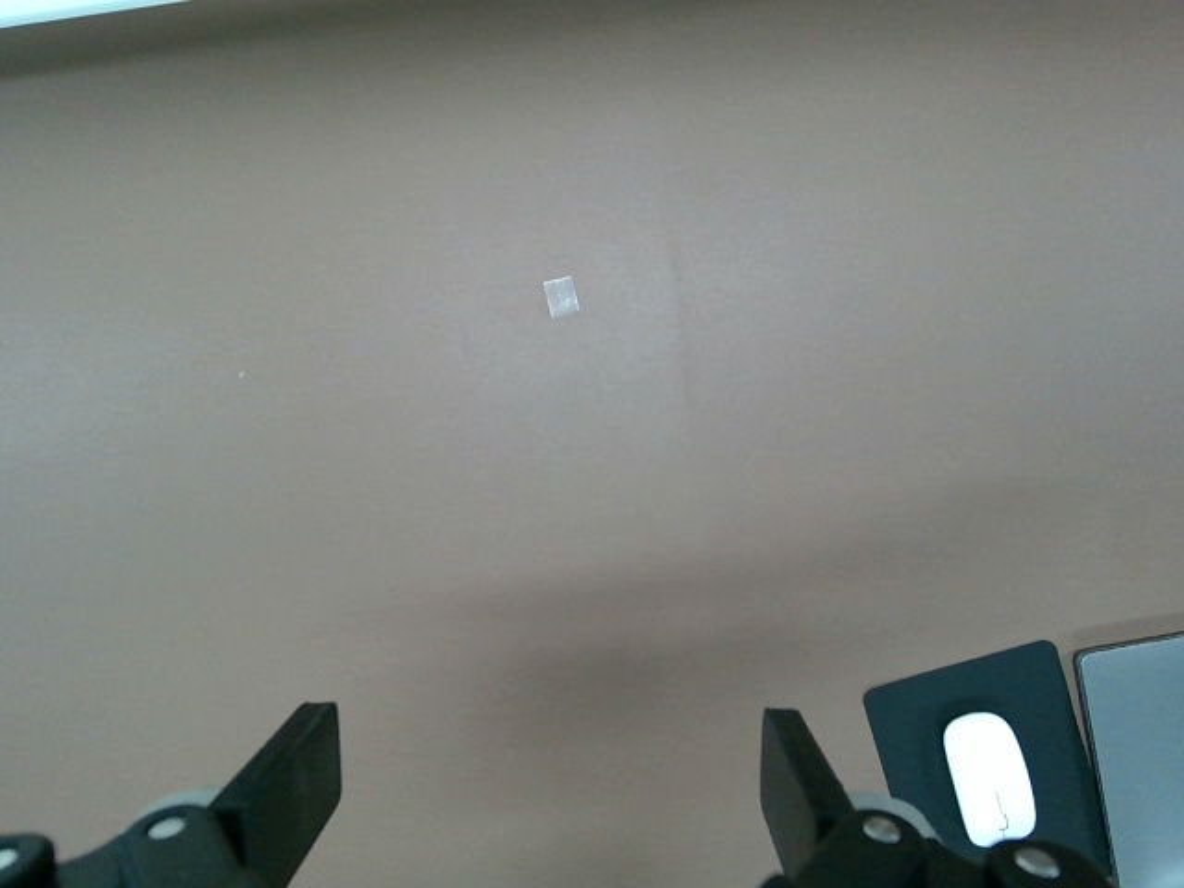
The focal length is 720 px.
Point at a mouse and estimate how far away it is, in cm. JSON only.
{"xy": [985, 757], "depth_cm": 57.1}
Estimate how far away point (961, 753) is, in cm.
57.4
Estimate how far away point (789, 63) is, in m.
0.57
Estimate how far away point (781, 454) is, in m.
0.58
